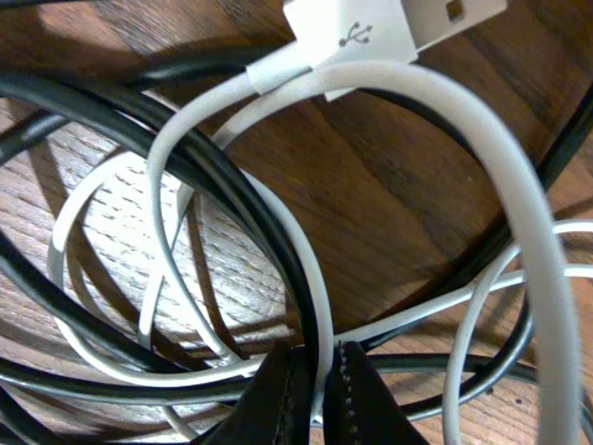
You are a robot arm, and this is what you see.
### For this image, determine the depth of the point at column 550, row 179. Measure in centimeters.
approximately 8 centimeters

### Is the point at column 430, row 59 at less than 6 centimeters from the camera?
no

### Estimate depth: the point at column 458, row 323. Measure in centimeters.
approximately 10 centimeters

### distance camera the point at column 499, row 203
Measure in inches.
approximately 4 inches

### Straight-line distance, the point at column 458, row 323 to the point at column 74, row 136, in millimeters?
approximately 100 millimeters

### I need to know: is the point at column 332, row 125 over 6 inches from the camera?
no

